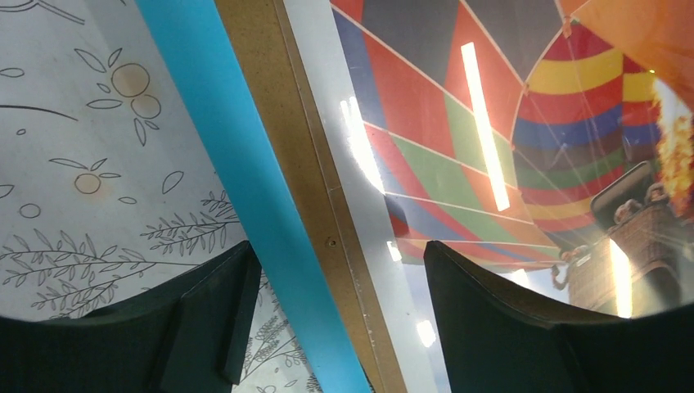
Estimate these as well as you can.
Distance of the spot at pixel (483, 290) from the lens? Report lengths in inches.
3.5 in, roughly.

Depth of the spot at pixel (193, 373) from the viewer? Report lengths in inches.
Roughly 3.3 in from the viewpoint.

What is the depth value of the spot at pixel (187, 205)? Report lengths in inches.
It's 5.6 in away.

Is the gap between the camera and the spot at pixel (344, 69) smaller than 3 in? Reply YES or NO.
NO

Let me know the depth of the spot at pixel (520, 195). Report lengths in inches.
Roughly 6.9 in.

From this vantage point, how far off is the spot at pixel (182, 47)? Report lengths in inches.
About 4.0 in.

